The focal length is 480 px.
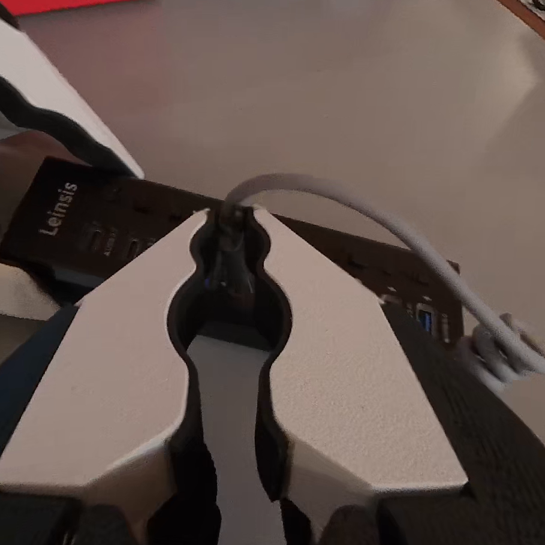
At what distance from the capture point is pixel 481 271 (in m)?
0.232

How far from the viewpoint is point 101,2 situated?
10.13 inches

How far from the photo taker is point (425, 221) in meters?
0.239

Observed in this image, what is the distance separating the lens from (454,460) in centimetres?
7.1

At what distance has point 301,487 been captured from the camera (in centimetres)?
7.3

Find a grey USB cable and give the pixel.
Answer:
(373,211)

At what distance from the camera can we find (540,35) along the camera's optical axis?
35.5cm

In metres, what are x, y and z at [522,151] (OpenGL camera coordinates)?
(0.139, 0.069, -0.283)

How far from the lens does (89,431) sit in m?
0.070

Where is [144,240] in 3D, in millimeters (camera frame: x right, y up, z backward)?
(-46, 12, -168)

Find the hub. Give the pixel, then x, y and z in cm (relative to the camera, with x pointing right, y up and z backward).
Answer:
(93, 223), at (-6.4, 1.7, -16.5)

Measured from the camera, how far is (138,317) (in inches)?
3.60
